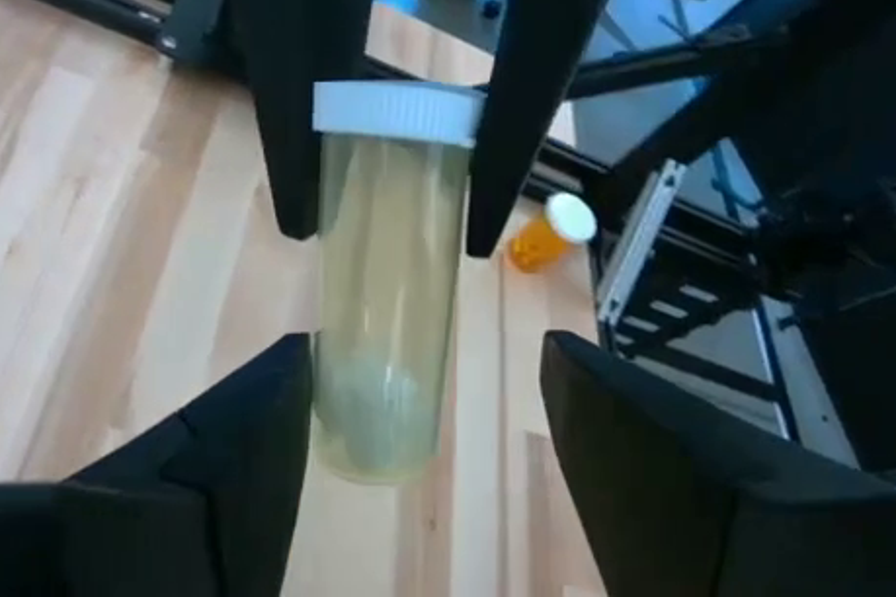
<question>Check the wrist cam and decide if the hand goes up or down to aim at the pale yellow medicine bottle at 381,287.</question>
<answer>up</answer>
